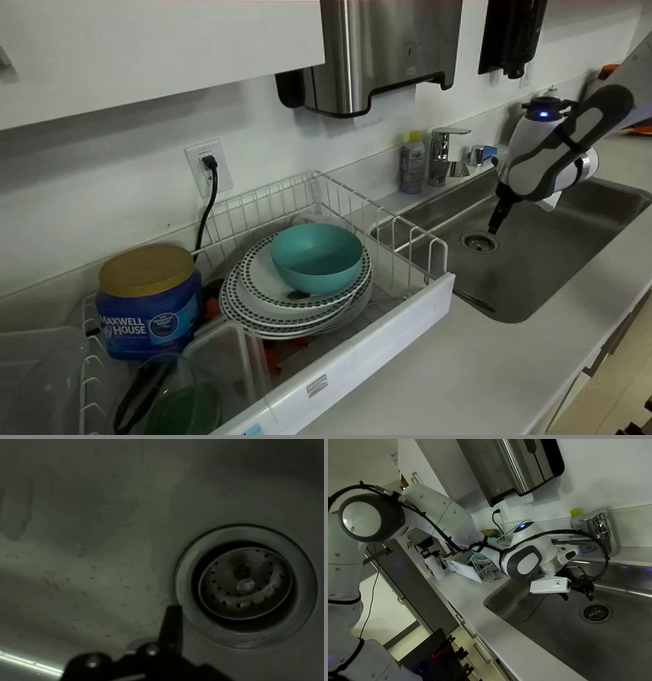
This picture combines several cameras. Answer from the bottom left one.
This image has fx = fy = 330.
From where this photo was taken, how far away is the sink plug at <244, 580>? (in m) roughly 0.281 metres
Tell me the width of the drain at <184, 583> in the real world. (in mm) roughly 117 millimetres
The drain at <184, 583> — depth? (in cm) roughly 27.6 centimetres
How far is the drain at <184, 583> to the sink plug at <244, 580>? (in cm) roughly 5.1 centimetres
